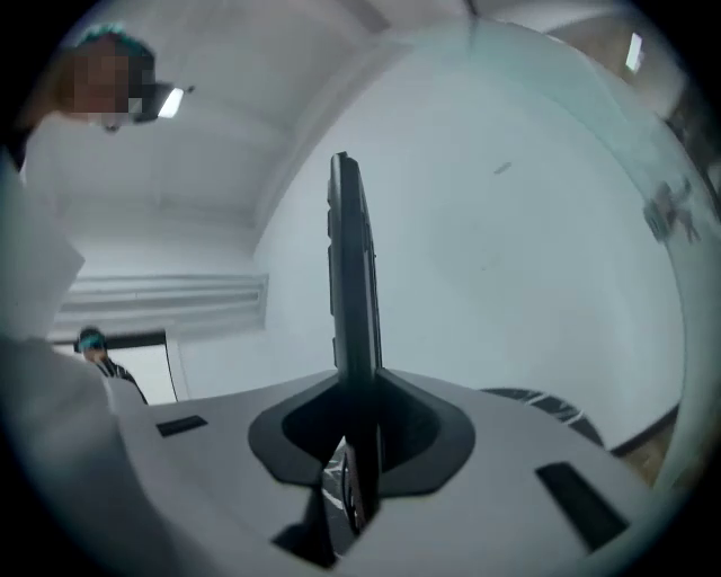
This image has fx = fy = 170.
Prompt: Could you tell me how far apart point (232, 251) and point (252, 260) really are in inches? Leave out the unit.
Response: 11.3

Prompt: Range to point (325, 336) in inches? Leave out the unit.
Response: 43.2

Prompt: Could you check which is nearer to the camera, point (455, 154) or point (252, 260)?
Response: point (455, 154)

